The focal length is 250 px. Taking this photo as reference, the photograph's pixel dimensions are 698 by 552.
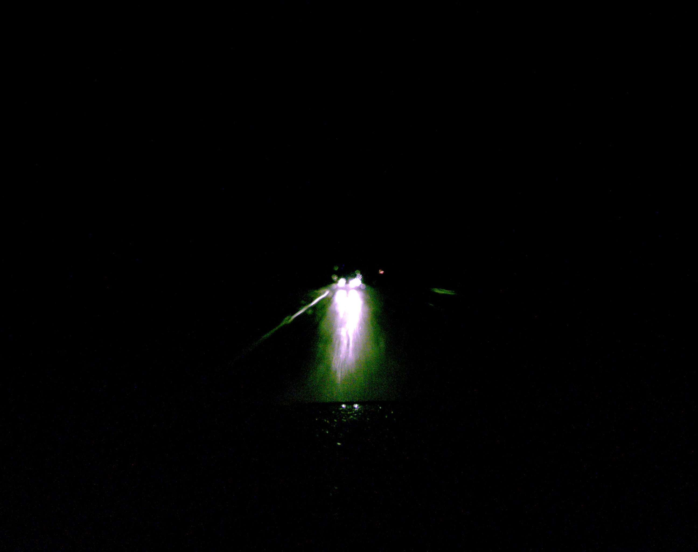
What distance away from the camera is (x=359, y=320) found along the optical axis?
9.11 metres

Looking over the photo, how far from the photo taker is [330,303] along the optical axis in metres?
15.4

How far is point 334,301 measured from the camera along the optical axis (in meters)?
16.6

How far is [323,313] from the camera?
11409mm

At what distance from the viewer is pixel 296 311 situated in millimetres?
10388

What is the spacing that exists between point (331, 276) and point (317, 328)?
70.4 meters

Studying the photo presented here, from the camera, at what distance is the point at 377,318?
9446 mm

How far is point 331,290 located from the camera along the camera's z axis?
2855 cm

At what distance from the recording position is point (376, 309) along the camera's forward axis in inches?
460

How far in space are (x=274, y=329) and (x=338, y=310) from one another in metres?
5.01

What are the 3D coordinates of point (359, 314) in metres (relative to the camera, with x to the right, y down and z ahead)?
(0.41, 1.55, 10.55)

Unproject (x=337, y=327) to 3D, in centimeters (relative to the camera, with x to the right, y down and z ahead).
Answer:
(-42, 160, 800)

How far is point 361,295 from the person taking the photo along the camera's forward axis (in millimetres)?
21004

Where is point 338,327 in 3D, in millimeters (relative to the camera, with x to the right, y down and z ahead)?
(-409, 1602, 8147)
